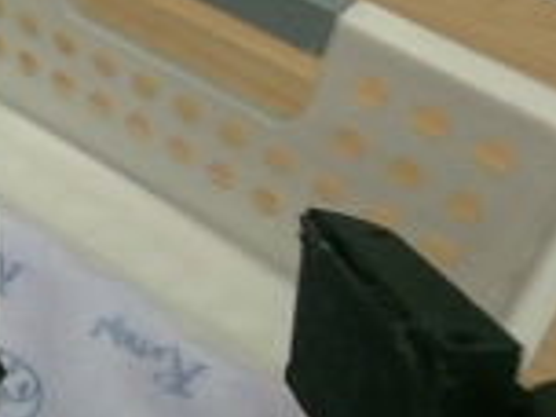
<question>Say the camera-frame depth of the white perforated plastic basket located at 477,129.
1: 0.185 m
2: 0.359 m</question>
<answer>1: 0.185 m</answer>
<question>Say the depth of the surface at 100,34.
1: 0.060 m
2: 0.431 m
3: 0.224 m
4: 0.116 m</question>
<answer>3: 0.224 m</answer>
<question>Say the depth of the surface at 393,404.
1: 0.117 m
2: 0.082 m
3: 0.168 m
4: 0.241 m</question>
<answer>2: 0.082 m</answer>
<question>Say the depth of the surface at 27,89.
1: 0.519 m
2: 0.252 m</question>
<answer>2: 0.252 m</answer>
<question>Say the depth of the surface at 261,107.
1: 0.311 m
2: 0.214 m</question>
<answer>2: 0.214 m</answer>
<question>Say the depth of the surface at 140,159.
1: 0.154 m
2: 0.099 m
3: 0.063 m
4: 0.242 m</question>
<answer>4: 0.242 m</answer>
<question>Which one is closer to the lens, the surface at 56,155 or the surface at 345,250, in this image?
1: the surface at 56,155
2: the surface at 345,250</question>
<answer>2: the surface at 345,250</answer>
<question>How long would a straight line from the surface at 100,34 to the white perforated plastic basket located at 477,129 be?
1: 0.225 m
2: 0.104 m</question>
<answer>2: 0.104 m</answer>
